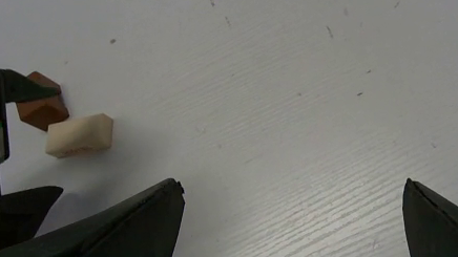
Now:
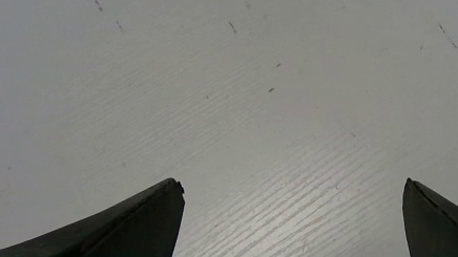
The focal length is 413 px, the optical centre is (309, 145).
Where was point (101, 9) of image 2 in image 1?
[213, 5]
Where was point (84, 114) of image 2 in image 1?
[190, 98]
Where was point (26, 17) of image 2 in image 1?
[149, 6]
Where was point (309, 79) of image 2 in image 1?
[397, 87]
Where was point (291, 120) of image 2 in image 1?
[375, 124]
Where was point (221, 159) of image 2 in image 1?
[306, 153]
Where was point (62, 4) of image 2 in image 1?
out of view
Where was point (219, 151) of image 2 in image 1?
[305, 145]
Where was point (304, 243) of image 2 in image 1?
[374, 240]
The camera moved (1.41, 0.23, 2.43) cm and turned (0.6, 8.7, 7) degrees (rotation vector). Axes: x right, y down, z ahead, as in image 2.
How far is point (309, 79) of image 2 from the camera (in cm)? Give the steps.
In image 1: (397, 87)
Lens distortion: small
Without the rotation = (397, 87) rotated by (-0.6, -8.7, -7) degrees = (326, 86)
Parallax in x = 326 − 309 = 17 px
Pixels from centre = 326 − 309 = 17 px
Depth = (focal length × move right − pixels from centre × move ahead) ÷ parallax = (413 × 1.41 − 17 × 2.43) ÷ 17 = (582.33 − 41.31) ÷ 17 = 541.02 ÷ 17 = 31.8 cm
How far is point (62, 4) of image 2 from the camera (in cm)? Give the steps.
In image 1: out of view, so can't triangulate
Depth by eye ≈ 37.6 cm
